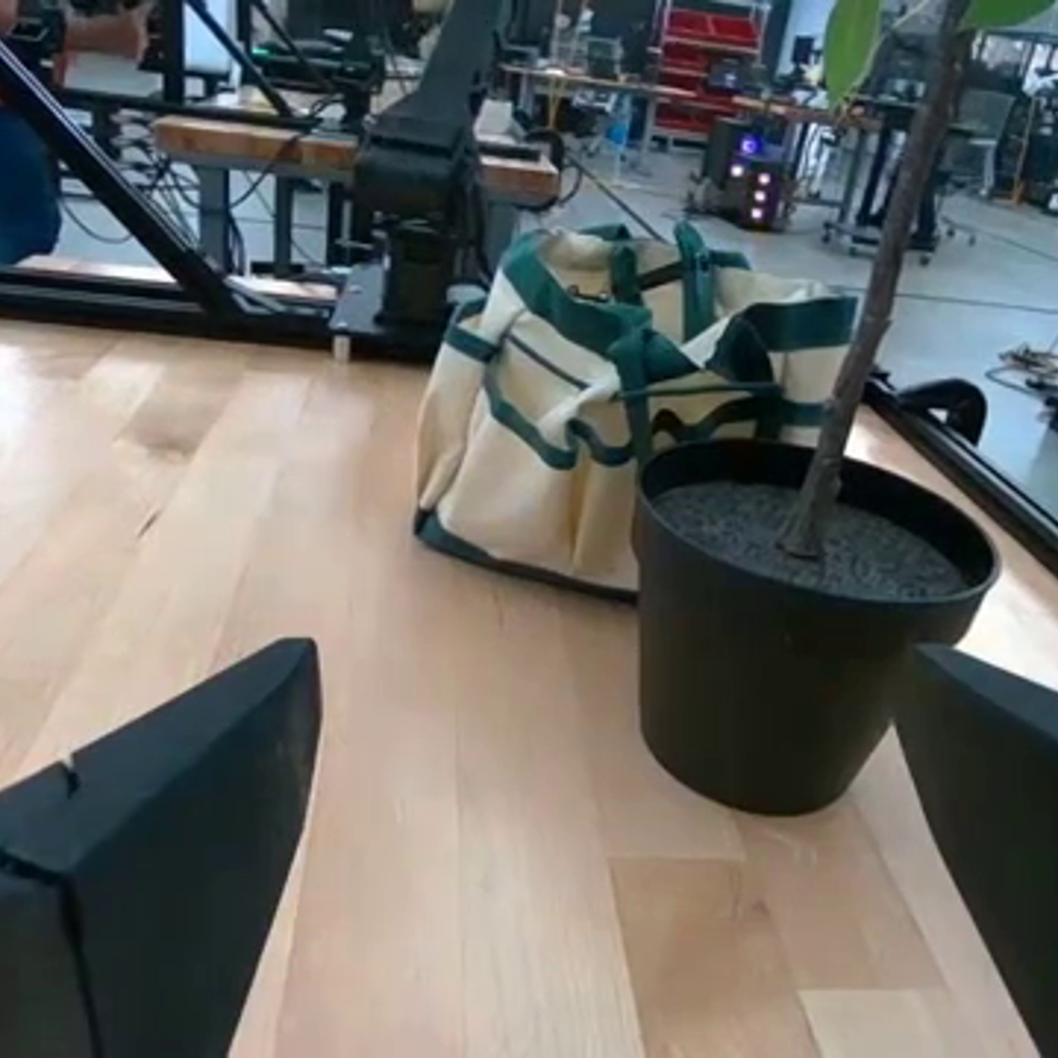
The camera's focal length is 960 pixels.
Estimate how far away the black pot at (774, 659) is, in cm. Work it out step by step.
Actual size: about 10.0 cm
Opposite edges: (642, 627), (968, 627)
Size in pixels = 968 - 642 = 326 px
Distance from the camera = focal length * actual size / size in pixels = 960 * 10.0 / 326 = 29.4 cm
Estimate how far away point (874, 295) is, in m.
0.278
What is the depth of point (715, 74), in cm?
472.3
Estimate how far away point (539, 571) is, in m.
0.437
